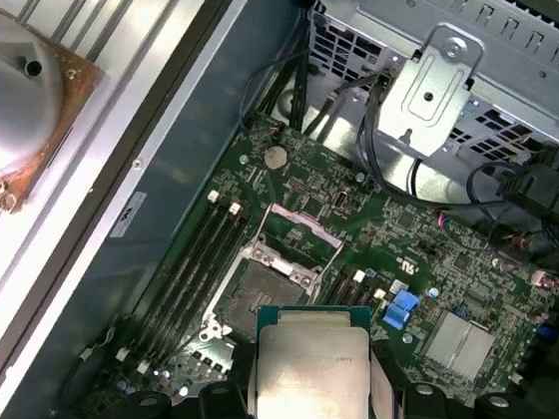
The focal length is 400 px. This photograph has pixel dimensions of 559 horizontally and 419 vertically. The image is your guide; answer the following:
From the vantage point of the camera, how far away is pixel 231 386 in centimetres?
11.0

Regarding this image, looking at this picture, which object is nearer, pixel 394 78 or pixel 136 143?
pixel 136 143

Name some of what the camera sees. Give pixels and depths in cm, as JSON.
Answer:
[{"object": "board", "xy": [442, 249], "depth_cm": 33.1}]

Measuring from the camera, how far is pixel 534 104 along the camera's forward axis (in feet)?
0.834

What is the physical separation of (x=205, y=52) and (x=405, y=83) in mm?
136

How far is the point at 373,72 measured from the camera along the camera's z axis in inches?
12.07

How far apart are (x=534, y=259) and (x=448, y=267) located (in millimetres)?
75

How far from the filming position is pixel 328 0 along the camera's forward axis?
0.266 metres

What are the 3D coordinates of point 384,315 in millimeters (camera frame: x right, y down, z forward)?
(87, 88, 325)

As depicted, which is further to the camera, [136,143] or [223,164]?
[223,164]

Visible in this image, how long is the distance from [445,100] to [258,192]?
6.42 inches

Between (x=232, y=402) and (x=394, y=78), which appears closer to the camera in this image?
(x=232, y=402)

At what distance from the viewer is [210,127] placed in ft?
0.890

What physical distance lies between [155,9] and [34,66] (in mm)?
120

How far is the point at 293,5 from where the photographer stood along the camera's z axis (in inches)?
12.07

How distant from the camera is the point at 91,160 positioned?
0.370 metres

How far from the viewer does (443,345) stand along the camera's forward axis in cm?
31.6

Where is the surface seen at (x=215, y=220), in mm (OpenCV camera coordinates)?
(-54, 10, 336)
